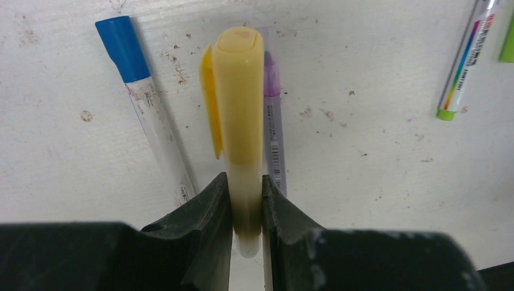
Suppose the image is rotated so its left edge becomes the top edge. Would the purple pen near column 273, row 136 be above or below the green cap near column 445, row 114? Above
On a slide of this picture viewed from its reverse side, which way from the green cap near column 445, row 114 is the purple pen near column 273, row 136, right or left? Right
